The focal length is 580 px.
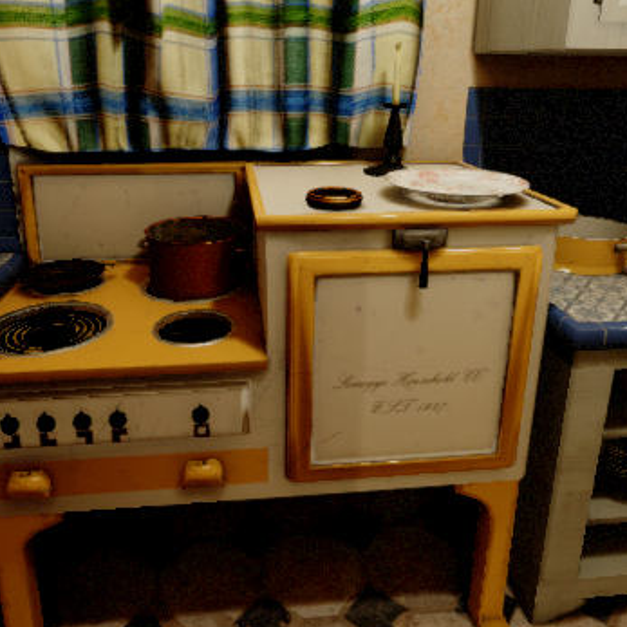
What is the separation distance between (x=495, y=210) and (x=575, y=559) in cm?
91

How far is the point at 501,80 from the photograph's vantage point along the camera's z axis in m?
1.62

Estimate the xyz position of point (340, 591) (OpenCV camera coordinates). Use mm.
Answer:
(65, 707, 1640)

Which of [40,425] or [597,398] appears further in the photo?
[597,398]

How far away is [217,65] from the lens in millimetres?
1437

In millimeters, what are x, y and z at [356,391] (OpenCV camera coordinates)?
(84, 146, 1212)

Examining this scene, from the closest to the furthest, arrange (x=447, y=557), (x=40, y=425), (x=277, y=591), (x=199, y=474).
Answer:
(x=40, y=425) → (x=199, y=474) → (x=277, y=591) → (x=447, y=557)

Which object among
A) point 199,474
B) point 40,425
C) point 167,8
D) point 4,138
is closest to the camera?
point 40,425

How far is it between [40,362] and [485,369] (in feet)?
2.89

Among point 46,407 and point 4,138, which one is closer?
point 46,407

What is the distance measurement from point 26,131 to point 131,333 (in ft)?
2.15

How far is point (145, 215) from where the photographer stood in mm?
1580

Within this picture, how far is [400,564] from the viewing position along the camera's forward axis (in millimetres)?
1726

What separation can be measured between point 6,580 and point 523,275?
125 cm

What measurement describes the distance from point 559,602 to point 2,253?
169 centimetres

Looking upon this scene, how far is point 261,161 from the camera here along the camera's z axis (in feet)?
5.43

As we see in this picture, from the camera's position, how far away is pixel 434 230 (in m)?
1.09

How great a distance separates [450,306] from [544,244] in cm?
22

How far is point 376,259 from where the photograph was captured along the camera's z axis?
3.57 feet

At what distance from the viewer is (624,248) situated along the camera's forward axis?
145cm

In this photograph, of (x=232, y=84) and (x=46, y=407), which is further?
(x=232, y=84)

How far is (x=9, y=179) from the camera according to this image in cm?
151

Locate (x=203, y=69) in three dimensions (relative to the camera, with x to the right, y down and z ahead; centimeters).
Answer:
(-30, -65, 145)
